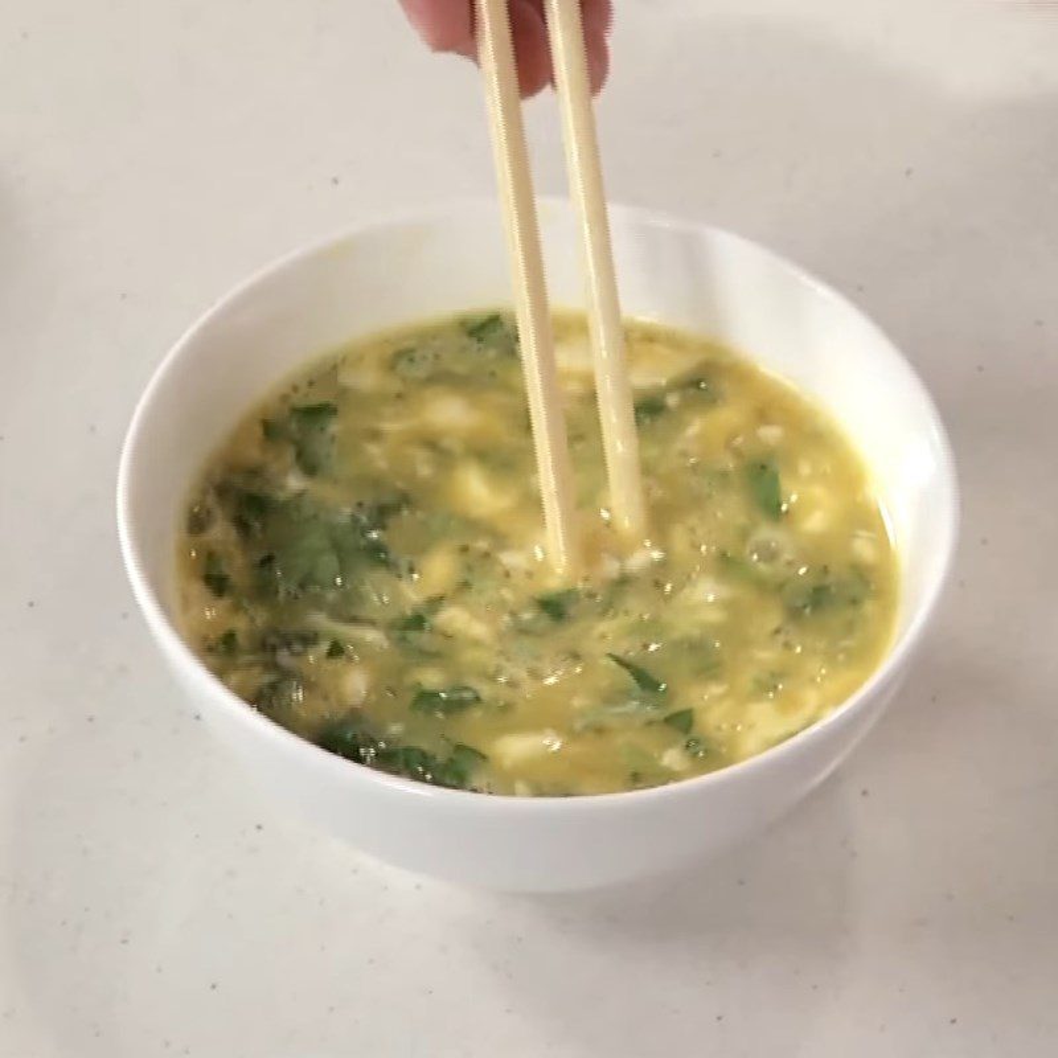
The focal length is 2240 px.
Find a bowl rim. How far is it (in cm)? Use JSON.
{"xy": [479, 798], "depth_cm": 35.0}
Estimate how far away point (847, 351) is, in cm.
44.4
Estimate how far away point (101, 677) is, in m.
0.447
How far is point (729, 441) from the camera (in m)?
0.454
